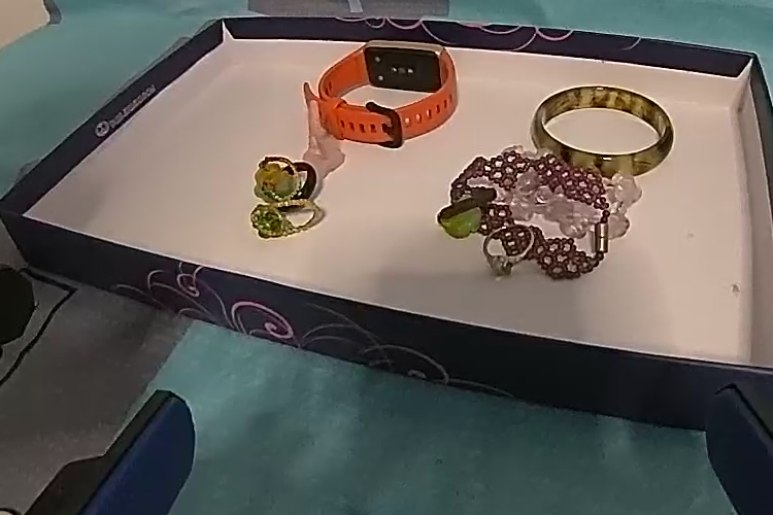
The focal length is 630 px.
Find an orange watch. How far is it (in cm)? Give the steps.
Position in the image: (405, 66)
Edge pixels: (322, 126), (452, 60)
Size in the image = √((452 − 322)² + (126 − 60)²) = 146 px
Physical size ≈ 7.0 cm
Distance = focal length × physical size / size in the image = 630 × 7.0 / 146 = 30.2 cm
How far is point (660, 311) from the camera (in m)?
0.197
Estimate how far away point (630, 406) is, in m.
0.161
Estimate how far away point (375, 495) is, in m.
0.157
